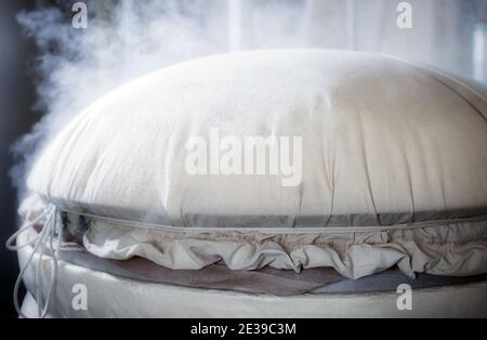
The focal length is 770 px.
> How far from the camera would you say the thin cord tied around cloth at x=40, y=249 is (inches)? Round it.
The thin cord tied around cloth at x=40, y=249 sits about 51 inches away.
